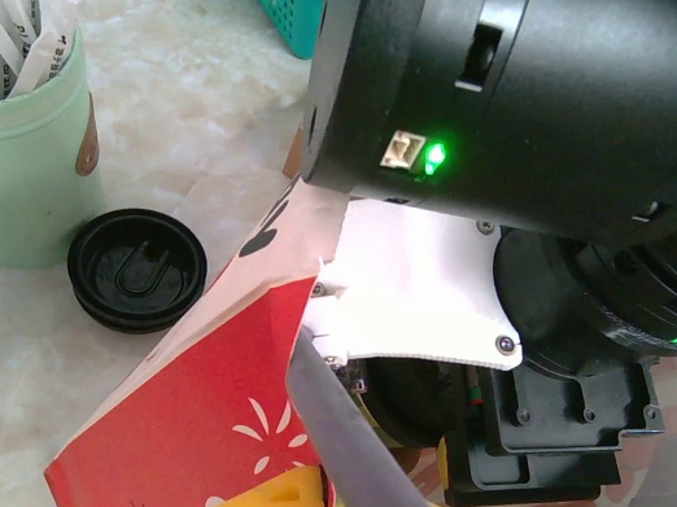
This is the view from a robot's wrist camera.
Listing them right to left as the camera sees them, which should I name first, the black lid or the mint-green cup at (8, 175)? the black lid
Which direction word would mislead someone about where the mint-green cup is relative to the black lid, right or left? right
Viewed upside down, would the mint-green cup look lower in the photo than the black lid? yes
